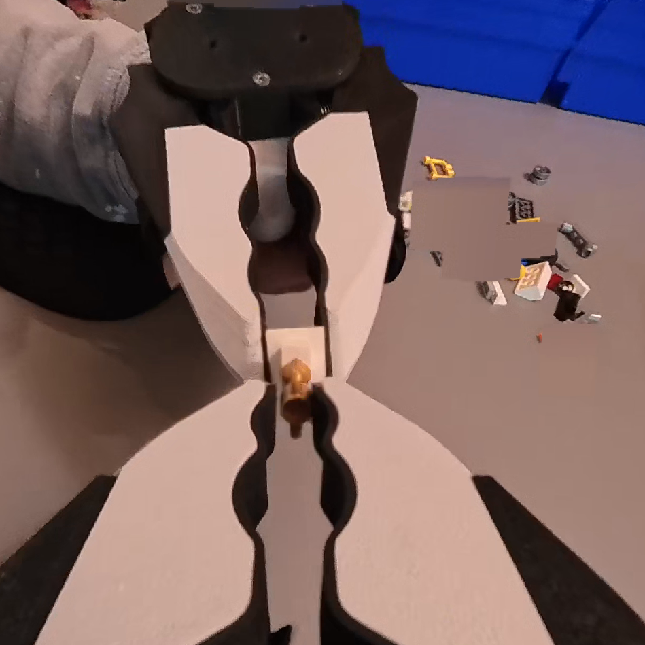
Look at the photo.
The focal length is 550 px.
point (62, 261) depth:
31 centimetres
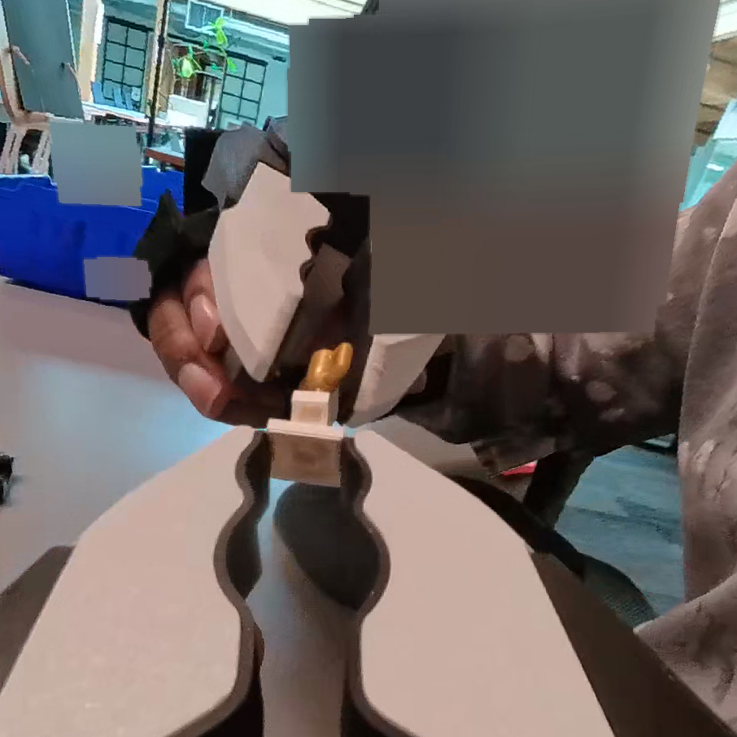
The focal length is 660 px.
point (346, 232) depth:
24 centimetres
